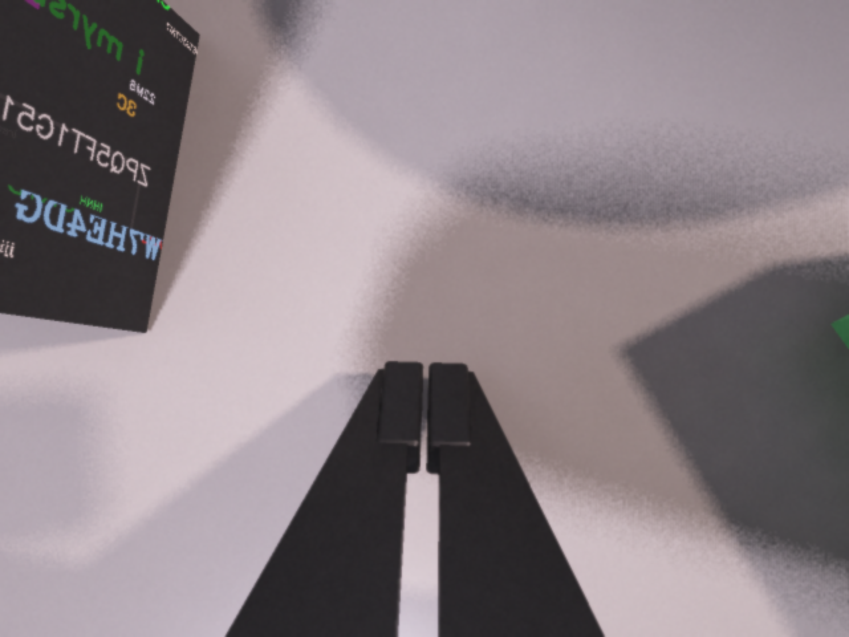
Query: Euclidean distance, fingertips → pixel 220,366?
Result: 0.049 m.
Query: How far forward along the approach axis does pixel 291,240 sit relative to the gripper's fingertips?
Result: 0.032 m.
Query: fingertips to pixel 271,117 under 0.1 m?
Result: Yes.
Query: Where does pixel 291,240 sit laterally compared with the fingertips?
Result: 0.029 m to the left.
